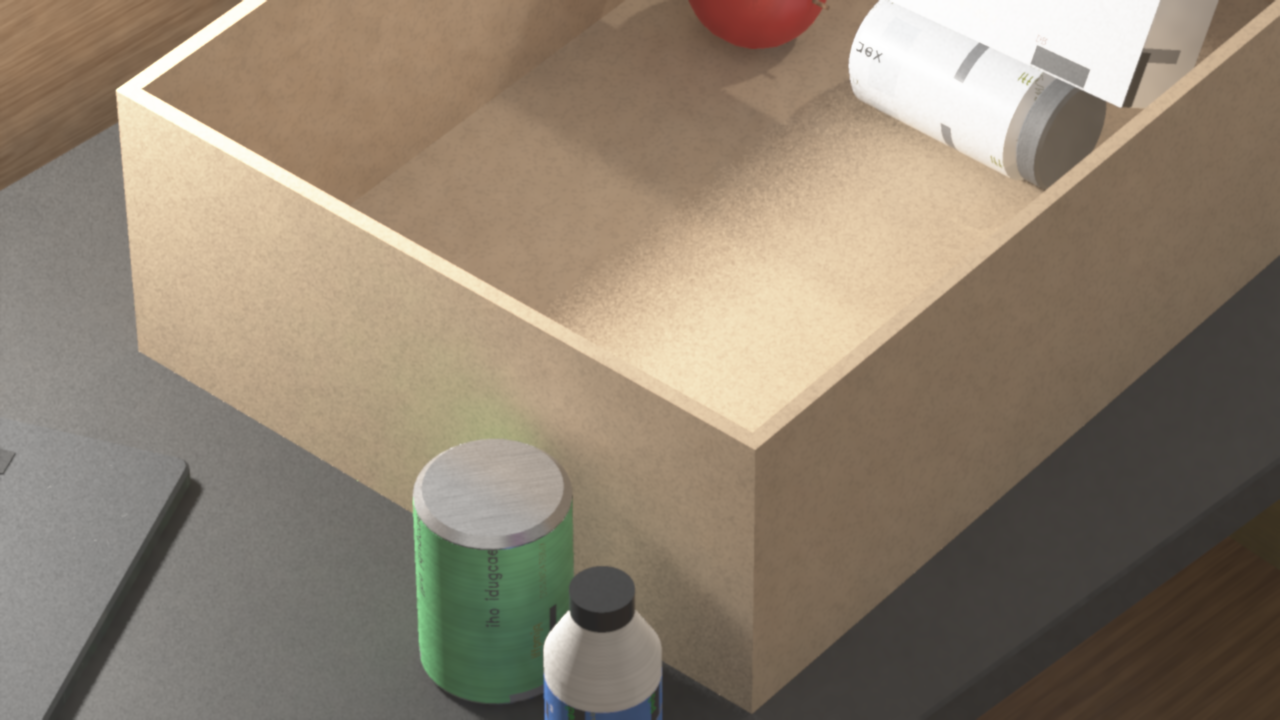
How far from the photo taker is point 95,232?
2935 millimetres

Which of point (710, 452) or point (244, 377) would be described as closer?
point (710, 452)

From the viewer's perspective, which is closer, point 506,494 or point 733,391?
point 506,494

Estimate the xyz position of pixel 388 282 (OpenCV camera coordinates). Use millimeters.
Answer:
(-119, -37, 2685)

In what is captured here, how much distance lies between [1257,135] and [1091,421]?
166 mm

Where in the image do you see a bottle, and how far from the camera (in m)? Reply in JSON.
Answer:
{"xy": [602, 654], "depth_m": 2.556}

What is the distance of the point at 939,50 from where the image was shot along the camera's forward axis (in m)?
2.938

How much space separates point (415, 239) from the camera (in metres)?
2.925

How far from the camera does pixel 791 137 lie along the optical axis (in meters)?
2.985

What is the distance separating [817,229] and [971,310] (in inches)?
10.69

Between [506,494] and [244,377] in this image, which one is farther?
[244,377]

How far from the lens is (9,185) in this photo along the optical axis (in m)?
3.069

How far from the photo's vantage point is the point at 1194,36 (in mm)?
2839

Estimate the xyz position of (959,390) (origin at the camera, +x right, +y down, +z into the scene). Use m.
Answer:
(0.152, 0.014, 2.697)

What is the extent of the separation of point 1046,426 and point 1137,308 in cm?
7.8

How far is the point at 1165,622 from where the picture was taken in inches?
140.80

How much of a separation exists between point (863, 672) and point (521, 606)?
0.175 m

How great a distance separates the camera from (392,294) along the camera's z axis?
2688 millimetres

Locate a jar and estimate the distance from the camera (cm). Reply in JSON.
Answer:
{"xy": [973, 96], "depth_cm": 292.4}
